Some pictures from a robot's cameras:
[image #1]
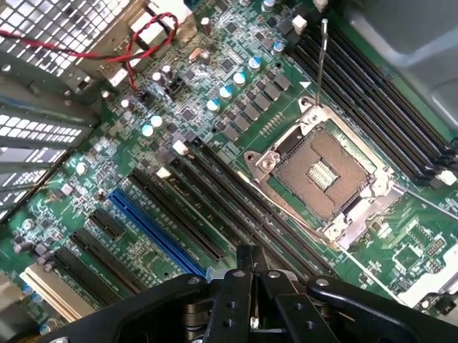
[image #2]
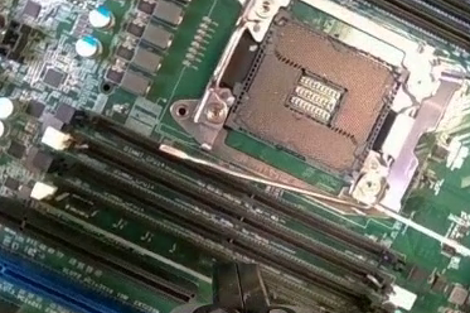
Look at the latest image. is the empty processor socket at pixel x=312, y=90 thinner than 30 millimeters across no
